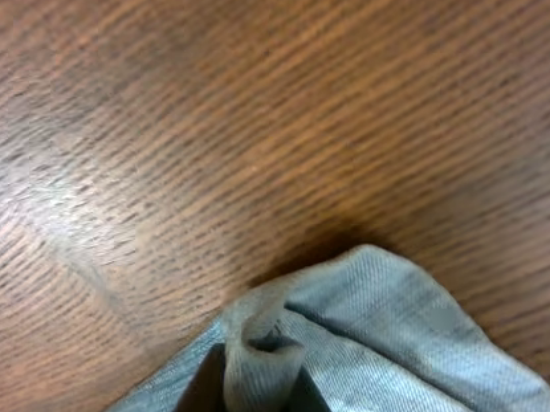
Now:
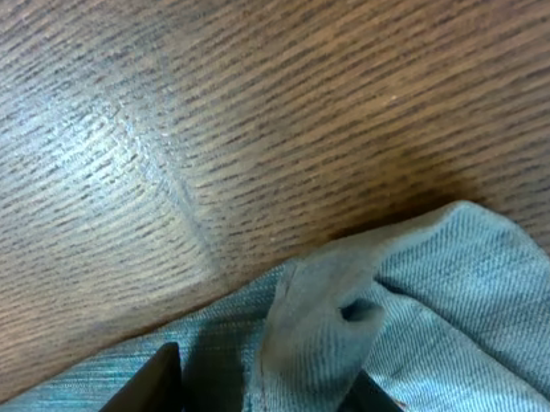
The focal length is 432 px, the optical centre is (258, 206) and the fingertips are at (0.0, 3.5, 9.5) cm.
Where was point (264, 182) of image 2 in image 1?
[161, 252]
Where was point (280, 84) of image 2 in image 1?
[157, 167]
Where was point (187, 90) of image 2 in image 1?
[79, 181]
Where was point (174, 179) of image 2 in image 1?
[82, 259]
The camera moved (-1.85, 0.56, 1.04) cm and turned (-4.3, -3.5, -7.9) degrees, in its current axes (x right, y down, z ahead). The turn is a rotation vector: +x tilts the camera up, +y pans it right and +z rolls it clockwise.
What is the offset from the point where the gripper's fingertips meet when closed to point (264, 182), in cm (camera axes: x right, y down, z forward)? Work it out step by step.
Match in image 1: (161, 252)
Lens distortion: small
With the camera's turn undone = (161, 252) rotated by (4.3, 3.5, 7.9) degrees = (186, 207)
Disparity in x = 186 - 264 = -78 px
Pixels from centre = 186 - 258 = -72 px
Depth = (focal length × move right - pixels from centre × move ahead) / disparity = (432 × (-1.85) - (-72) × 1.04) / (-78) = (-799.2 - (-74.88)) / (-78) = -724.32 / (-78) = 9.3 cm
Right of the camera = (x - centre x) × depth / focal length = (264 - 258) × 9.3 / 432 = 0.1 cm
Down from the camera = (y - centre y) × depth / focal length = (182 - 206) × 9.3 / 432 = -0.5 cm
From the fingertips = (right, down, depth) - fingertips = (0.1, -0.5, 9.3) - (0.0, 3.5, 9.5) = (0.1, -4.0, -0.2) cm
Between the fingers? no
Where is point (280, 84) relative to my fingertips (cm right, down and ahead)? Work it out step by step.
Match in image 1: (157, 167)
Lens distortion: small
With the camera's turn undone = (157, 167) rotated by (4.3, 3.5, 7.9) degrees = (192, 123)
Disparity in x = 192 - 280 = -88 px
Pixels from centre = 192 - 258 = -66 px
Depth = (focal length × move right - pixels from centre × move ahead) / disparity = (432 × (-1.85) - (-66) × 1.04) / (-88) = (-799.2 - (-68.64)) / (-88) = -730.56 / (-88) = 8.3 cm
Right of the camera = (x - centre x) × depth / focal length = (280 - 258) × 8.3 / 432 = 0.4 cm
Down from the camera = (y - centre y) × depth / focal length = (84 - 206) × 8.3 / 432 = -2.3 cm
From the fingertips = (right, down, depth) - fingertips = (0.4, -2.3, 8.3) - (0.0, 3.5, 9.5) = (0.4, -5.8, -1.2) cm
Between the fingers? no
